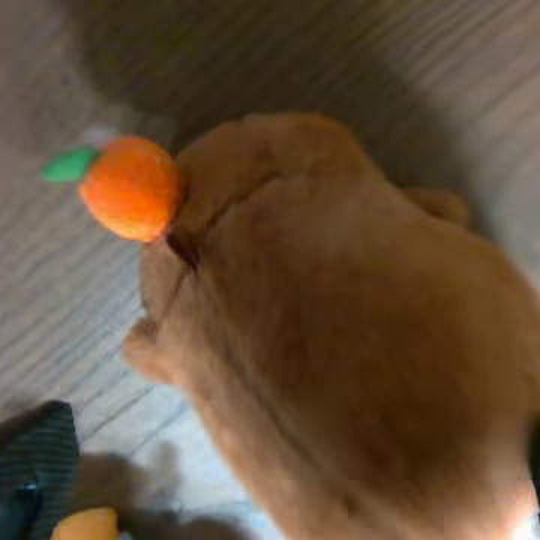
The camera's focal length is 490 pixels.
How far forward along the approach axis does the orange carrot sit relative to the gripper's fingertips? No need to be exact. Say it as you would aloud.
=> Eighteen millimetres
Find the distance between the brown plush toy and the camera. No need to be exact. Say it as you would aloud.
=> Eighty-six millimetres
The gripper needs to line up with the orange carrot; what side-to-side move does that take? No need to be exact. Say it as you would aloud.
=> Thirty-one millimetres to the left
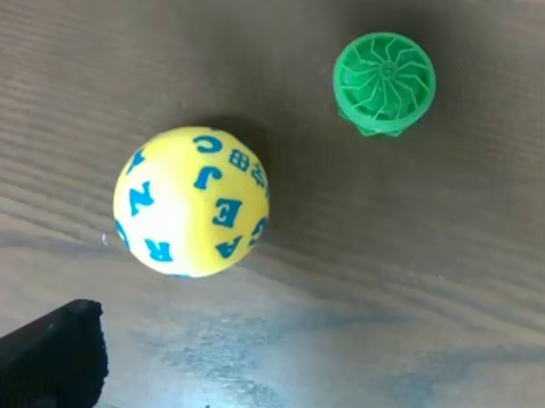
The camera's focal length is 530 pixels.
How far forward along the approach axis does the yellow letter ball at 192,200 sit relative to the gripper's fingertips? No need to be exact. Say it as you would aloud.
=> One hundred four millimetres
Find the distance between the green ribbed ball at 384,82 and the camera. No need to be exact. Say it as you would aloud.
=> Two hundred sixty-one millimetres
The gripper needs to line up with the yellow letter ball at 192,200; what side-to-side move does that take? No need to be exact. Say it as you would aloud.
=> Sixty millimetres to the left
